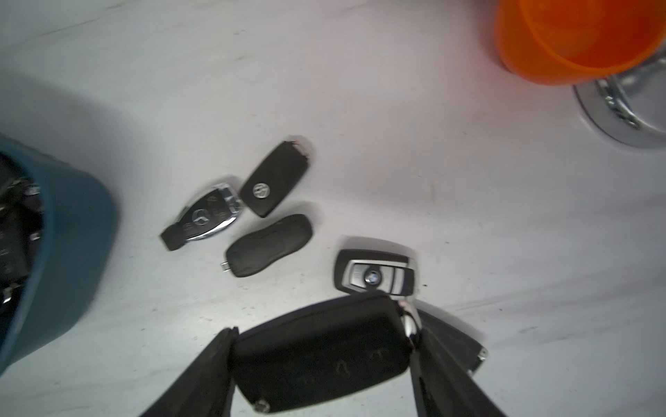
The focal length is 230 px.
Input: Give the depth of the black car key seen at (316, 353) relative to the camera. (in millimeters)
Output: 74 mm
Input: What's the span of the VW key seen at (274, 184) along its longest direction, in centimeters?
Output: 6 cm
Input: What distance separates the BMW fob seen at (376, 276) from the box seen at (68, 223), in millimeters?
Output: 235 mm
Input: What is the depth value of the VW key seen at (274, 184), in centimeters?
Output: 20 cm
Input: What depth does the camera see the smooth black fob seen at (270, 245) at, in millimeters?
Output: 194 mm
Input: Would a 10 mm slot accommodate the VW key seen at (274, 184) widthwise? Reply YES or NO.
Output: NO
